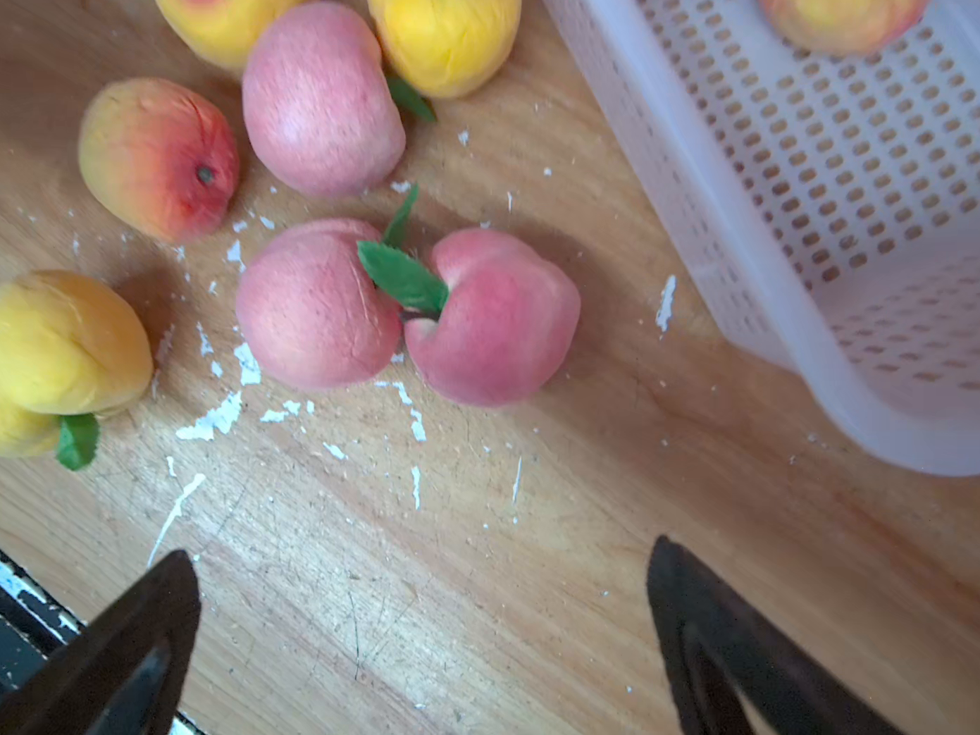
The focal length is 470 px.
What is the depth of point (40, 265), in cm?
27.2
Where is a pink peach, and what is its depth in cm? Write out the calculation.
Pixel: (319, 323)
Opposite edges: (239, 326), (379, 290)
Apparent span = √((379 − 239)² + (326 − 290)²) = 145 px
Actual span ≈ 5.9 cm
Depth = focal length × actual span ÷ apparent span = 470 × 5.9 ÷ 145 = 19.1 cm
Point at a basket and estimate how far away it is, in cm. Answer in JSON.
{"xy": [883, 199], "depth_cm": 24.7}
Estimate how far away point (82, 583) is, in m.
0.244
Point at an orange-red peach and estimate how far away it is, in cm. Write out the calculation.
Pixel: (154, 146)
Opposite edges: (128, 223), (188, 90)
Apparent span = √((188 − 128)² + (223 − 90)²) = 146 px
Actual span ≈ 6.4 cm
Depth = focal length × actual span ÷ apparent span = 470 × 6.4 ÷ 146 = 20.6 cm
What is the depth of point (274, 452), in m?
0.249
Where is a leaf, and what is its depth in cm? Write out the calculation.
Pixel: (79, 431)
Opposite edges: (75, 471), (80, 415)
Apparent span = √((80 − 75)² + (471 − 415)²) = 56 px
Actual span ≈ 2.3 cm
Depth = focal length × actual span ÷ apparent span = 470 × 2.3 ÷ 56 = 19.3 cm
